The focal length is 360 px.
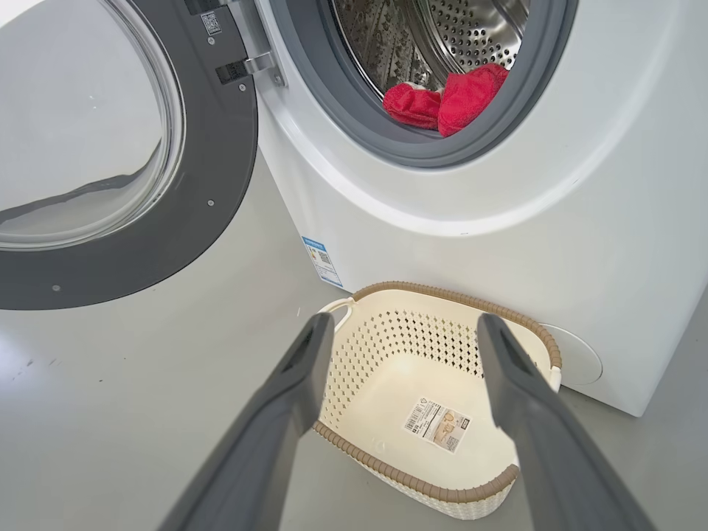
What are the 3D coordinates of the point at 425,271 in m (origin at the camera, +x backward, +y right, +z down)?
(-0.483, 0.096, 0.008)

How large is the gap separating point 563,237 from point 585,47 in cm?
15.1

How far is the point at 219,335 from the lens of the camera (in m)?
0.75

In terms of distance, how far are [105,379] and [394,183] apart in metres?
0.71

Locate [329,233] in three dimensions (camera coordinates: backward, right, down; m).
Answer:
(-0.586, -0.039, -0.051)

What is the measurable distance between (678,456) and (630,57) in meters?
0.41

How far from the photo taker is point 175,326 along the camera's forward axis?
0.81m

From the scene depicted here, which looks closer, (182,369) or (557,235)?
(557,235)

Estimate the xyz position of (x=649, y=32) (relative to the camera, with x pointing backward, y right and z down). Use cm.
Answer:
(-19.6, 18.0, -14.3)

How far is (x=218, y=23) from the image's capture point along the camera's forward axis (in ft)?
1.30

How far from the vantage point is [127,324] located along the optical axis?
2.876 ft

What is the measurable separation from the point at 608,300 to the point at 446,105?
0.28 meters

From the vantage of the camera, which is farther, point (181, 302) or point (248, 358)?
point (181, 302)

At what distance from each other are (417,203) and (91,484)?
0.65 m

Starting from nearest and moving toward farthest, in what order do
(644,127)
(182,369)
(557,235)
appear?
(644,127), (557,235), (182,369)

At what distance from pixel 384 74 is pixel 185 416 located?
2.057 feet

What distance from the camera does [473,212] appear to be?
1.282ft

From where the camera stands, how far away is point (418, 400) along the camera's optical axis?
1.634 feet

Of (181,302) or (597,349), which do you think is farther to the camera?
(181,302)

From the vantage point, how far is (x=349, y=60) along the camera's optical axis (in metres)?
0.47

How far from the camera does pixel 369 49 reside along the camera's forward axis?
50.7 cm

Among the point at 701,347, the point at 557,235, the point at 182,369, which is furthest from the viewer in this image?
the point at 182,369

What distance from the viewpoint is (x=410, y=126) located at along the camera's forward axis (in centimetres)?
44.8
